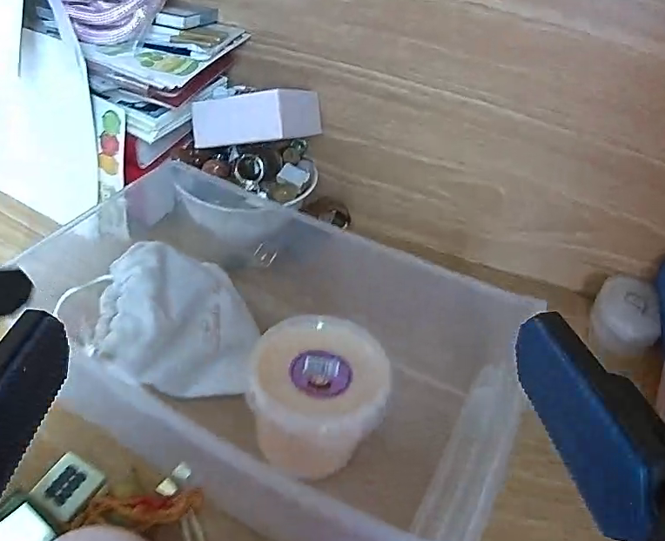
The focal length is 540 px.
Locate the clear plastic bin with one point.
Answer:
(458, 503)

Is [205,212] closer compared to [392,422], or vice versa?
[392,422]

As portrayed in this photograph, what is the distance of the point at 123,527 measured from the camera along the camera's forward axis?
21.8 centimetres

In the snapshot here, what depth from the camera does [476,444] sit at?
0.279m

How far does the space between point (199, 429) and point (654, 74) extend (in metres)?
0.346

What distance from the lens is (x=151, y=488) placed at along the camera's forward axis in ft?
0.813

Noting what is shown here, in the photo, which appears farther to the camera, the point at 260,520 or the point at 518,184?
the point at 518,184

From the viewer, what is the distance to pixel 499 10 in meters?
0.317

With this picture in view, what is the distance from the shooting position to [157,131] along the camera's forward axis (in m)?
0.340

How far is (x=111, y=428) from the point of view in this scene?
0.256 m

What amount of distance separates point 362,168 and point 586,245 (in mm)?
191

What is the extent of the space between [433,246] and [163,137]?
230 millimetres

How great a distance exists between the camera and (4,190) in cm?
40.1

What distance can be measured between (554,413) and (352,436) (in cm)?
14.4

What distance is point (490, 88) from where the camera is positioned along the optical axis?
1.154 ft

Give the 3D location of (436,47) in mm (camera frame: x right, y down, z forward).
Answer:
(75, -152, 347)

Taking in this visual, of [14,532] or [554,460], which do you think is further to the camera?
[554,460]

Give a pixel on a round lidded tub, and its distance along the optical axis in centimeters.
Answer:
(319, 394), 23.6 centimeters

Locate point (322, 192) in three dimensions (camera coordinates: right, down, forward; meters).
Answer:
(-0.008, -0.064, 0.441)
